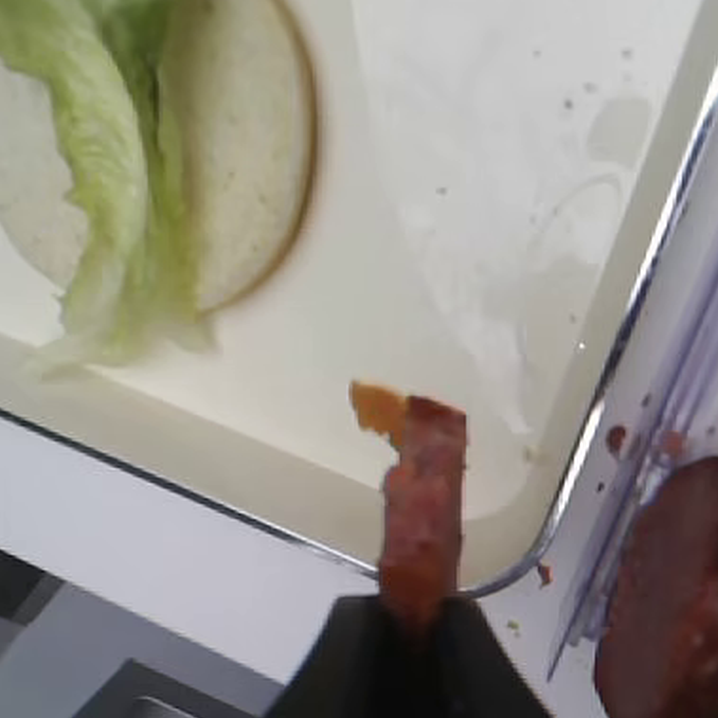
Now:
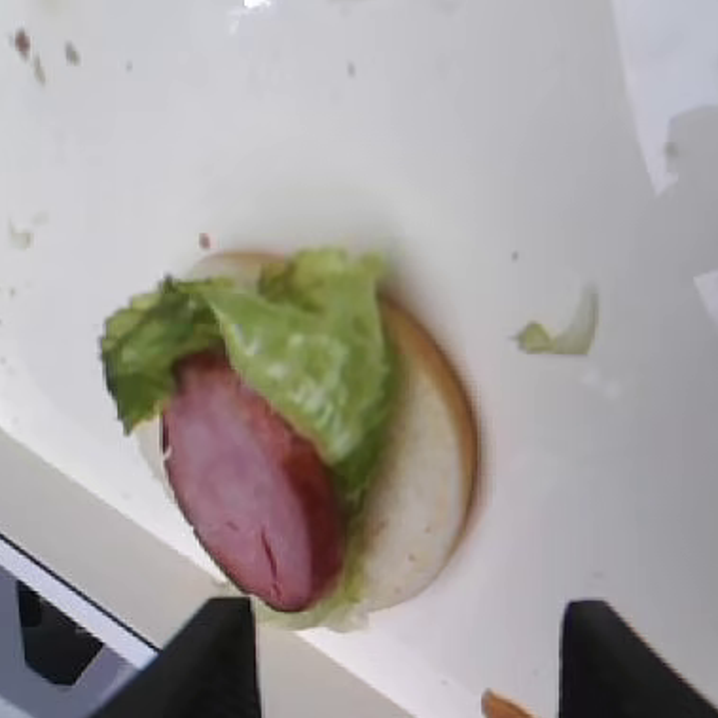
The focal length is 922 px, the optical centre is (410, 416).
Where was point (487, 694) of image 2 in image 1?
[354, 385]
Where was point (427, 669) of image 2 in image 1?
[289, 385]
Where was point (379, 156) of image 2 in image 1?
out of view
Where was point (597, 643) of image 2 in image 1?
on the gripper
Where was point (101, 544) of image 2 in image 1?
out of view
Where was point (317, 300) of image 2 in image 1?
out of view
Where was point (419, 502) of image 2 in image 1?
[265, 134]
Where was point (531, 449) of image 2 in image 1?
[365, 73]
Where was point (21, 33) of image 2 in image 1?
out of view
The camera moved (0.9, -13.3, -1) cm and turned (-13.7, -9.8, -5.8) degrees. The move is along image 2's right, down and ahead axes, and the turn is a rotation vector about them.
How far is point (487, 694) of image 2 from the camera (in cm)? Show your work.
Same point in image 1: (354, 385)
Lens distortion: small
Without the rotation = (354, 385) rotated by (13.7, 9.8, 5.8) degrees = (529, 160)
Disparity in y = 160 - 694 = -534 px
Pixels from centre = 160 - 416 = -256 px
Depth = (focal length * move down - pixels from centre * move ahead) / disparity = (922 * (-13.3) - (-256) * (-1)) / (-534) = (-12262.6 - 256) / (-534) = -12518.6 / (-534) = 23.4 cm
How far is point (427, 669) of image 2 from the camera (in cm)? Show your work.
Same point in image 1: (289, 385)
Lens distortion: small
Without the rotation = (289, 385) rotated by (13.7, 9.8, 5.8) degrees = (462, 155)
Disparity in y = 155 - 669 = -514 px
Pixels from centre = 155 - 416 = -261 px
Depth = (focal length * move down - pixels from centre * move ahead) / disparity = (922 * (-13.3) - (-261) * (-1)) / (-514) = (-12262.6 - 261) / (-514) = -12523.6 / (-514) = 24.4 cm
